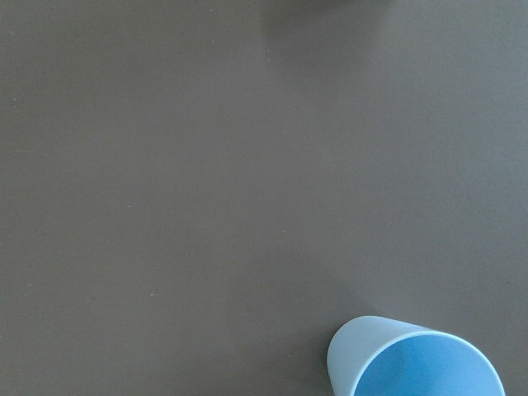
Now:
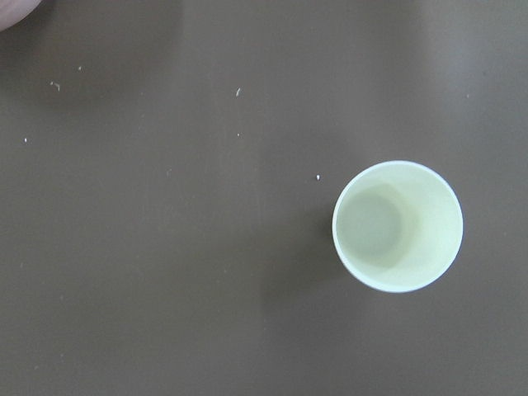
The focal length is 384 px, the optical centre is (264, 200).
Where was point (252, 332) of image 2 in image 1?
[252, 65]
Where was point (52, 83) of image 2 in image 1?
out of view
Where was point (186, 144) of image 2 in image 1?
out of view
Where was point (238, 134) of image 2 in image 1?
out of view
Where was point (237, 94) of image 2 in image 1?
out of view
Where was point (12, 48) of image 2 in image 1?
out of view
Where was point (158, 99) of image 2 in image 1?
out of view
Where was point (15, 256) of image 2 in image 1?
out of view
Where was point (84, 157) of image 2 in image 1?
out of view
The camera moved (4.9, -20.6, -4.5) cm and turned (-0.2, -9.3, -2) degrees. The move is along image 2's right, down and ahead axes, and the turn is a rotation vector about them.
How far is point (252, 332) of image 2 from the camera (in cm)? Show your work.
Match in image 1: (252, 65)
Lens distortion: small
Without the rotation = (252, 65) rotated by (0.2, 9.3, 2) degrees = (319, 63)
Shift in y = 63 - 332 = -269 px
Pixels from centre = 63 - 200 = -137 px
Depth = (focal length × move down - pixels from centre × move ahead) / shift = (384 × (-20.6) - (-137) × (-4.5)) / (-269) = (-7910.4 - 616.5) / (-269) = -8526.9 / (-269) = 31.7 cm
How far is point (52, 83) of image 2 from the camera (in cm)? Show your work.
Match in image 1: out of view, so can't triangulate
Estimated depth ≈ 34.9 cm
